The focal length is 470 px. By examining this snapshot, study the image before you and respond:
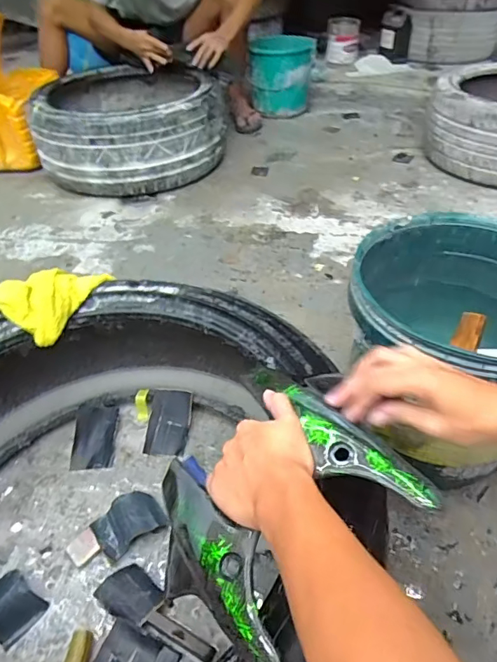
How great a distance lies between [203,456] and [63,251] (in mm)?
798

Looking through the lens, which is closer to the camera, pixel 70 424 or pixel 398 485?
pixel 398 485

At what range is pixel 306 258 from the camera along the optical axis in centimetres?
123.0

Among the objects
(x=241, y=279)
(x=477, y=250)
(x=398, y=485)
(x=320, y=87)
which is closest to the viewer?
(x=398, y=485)

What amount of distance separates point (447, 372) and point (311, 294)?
728mm

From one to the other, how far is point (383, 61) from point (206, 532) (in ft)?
9.007

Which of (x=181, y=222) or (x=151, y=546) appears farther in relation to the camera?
(x=181, y=222)

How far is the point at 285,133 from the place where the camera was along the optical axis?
189.8 centimetres

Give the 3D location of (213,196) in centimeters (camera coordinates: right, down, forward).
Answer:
(-11.3, -43.1, 150.1)

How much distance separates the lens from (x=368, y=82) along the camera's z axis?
2.320m

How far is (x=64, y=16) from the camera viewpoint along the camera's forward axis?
181.4 cm

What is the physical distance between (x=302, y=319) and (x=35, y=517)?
62.9 centimetres

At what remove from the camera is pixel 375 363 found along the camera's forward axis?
1.407 ft

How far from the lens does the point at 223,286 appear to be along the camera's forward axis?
116.3cm

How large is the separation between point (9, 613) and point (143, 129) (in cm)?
123.1

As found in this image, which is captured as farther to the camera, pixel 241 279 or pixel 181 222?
pixel 181 222

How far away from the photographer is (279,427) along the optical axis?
41.6cm

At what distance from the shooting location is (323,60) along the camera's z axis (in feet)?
7.937

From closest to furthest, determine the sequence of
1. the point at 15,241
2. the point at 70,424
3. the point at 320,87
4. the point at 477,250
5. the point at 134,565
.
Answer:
1. the point at 134,565
2. the point at 477,250
3. the point at 70,424
4. the point at 15,241
5. the point at 320,87

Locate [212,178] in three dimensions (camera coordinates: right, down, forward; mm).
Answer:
(-122, -515, 1585)

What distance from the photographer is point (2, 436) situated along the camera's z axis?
2.611 ft

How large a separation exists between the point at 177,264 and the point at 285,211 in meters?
0.400

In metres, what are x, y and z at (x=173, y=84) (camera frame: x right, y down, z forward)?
(-0.284, -0.930, 1.763)
